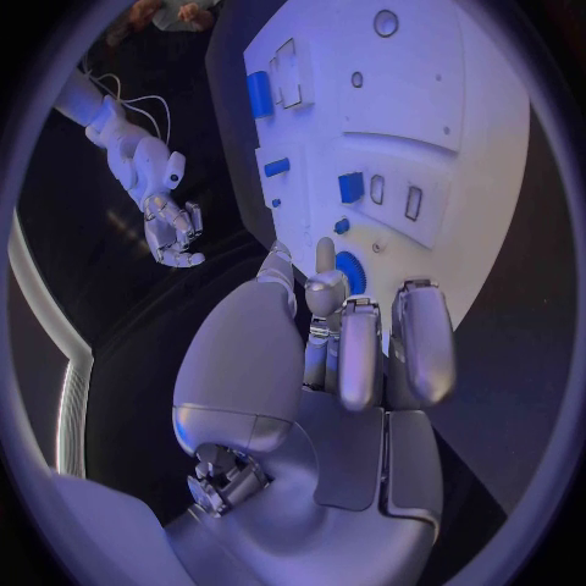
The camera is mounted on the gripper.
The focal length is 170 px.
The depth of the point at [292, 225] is 288mm.
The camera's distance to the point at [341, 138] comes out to 143mm.
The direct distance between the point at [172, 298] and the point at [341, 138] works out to 979mm.
